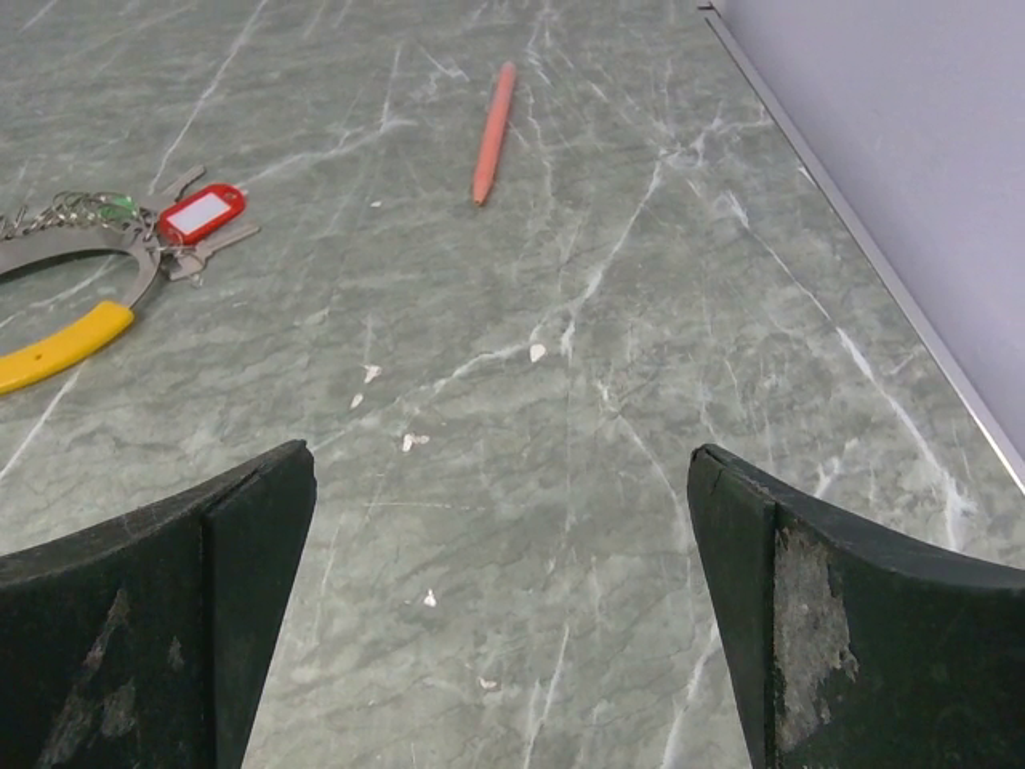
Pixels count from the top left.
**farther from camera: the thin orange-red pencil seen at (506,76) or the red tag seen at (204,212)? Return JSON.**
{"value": "thin orange-red pencil"}

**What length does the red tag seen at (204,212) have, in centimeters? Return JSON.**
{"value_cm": 4.8}

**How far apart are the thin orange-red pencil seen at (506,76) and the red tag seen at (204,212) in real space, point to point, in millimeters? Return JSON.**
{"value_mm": 213}

